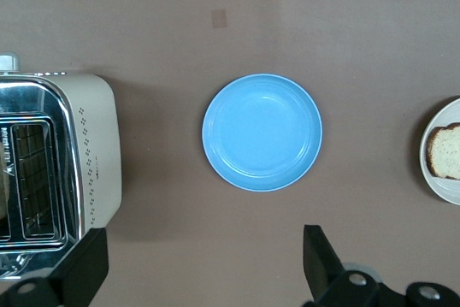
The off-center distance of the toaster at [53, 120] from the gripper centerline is 18.9 cm to the left.
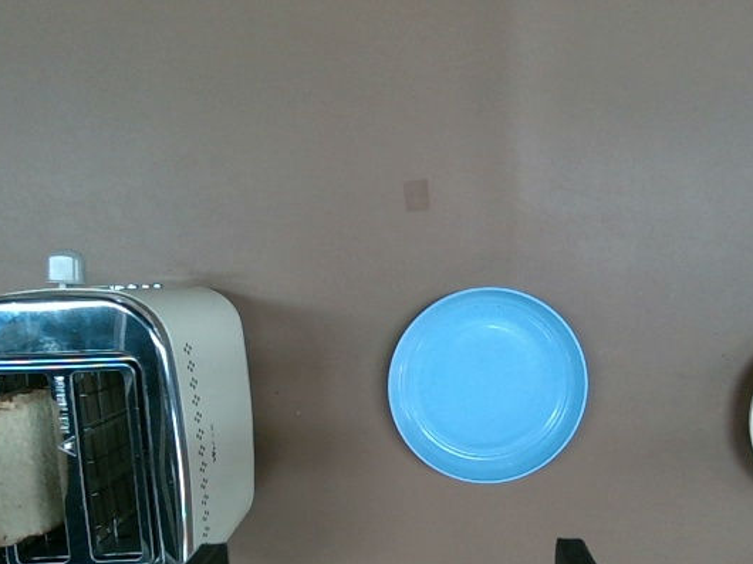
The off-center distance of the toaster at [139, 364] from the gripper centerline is 18.9 cm to the left.
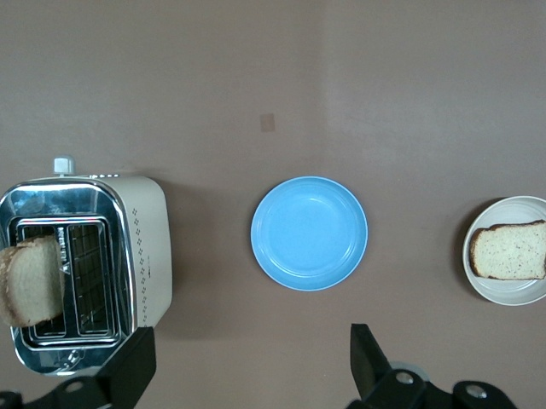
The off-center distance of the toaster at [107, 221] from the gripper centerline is 18.9 cm to the left.
